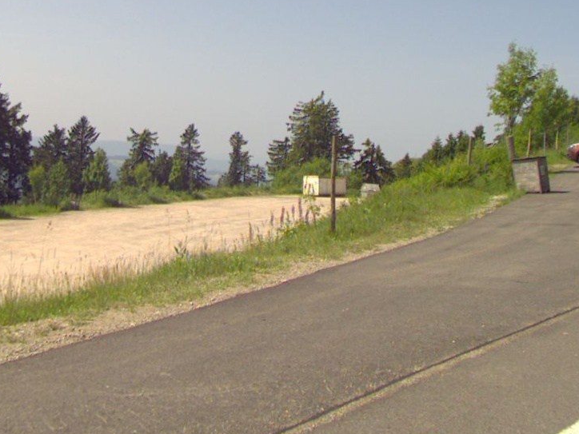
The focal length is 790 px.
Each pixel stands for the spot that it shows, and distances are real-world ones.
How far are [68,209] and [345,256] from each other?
6112cm

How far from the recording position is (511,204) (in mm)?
18067

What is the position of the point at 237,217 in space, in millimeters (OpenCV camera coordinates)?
(-4732, -20, 71160)

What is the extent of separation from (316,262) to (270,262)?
59 cm

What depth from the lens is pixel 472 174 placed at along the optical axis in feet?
77.0

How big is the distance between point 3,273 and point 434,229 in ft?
90.8

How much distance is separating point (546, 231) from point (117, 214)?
56617 millimetres

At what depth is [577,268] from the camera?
973cm

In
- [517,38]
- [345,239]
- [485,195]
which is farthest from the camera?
[517,38]

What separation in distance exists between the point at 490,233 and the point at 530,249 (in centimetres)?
189

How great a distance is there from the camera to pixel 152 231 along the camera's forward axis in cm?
5687

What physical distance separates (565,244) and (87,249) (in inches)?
1484

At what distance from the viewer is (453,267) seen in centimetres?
974

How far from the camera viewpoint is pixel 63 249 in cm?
4523

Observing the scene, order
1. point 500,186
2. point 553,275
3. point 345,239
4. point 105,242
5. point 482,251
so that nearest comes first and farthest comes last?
point 553,275
point 482,251
point 345,239
point 500,186
point 105,242

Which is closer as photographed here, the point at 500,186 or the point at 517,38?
the point at 500,186

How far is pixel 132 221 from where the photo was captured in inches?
2440

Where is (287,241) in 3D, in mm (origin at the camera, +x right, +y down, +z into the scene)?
(-72, 351, 12308)

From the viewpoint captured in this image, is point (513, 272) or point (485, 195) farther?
point (485, 195)

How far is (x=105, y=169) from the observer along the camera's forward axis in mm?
75029

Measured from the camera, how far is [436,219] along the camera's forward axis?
50.7 feet

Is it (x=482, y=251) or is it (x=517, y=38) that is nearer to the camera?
(x=482, y=251)

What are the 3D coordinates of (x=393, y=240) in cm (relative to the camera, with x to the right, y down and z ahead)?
(150, 31, 1275)
